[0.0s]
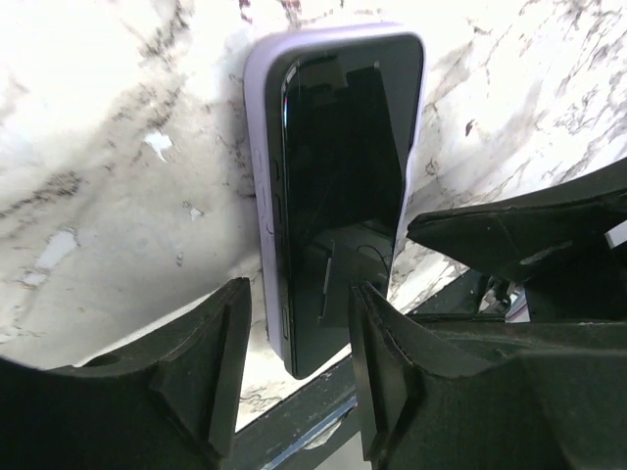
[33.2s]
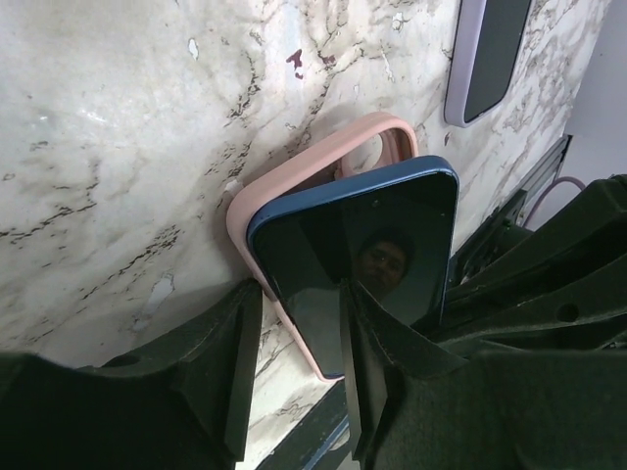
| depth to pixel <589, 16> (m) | 0.43 |
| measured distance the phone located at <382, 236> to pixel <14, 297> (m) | 0.11 |
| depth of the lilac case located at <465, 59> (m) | 0.20 |
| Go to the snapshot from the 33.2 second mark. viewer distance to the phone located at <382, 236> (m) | 0.14 |
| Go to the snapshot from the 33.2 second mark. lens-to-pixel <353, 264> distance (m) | 0.15 |
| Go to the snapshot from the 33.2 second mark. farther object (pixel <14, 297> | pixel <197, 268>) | pixel <197, 268> |
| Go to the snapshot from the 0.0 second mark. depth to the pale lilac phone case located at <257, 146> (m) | 0.12 |
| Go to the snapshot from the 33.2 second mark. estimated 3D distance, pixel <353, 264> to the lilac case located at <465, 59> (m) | 0.14 |
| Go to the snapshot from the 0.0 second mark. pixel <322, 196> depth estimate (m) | 0.14 |
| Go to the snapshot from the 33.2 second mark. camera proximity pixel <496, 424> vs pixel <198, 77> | pixel <496, 424> |
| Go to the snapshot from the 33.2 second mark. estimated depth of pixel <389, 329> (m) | 0.09 |
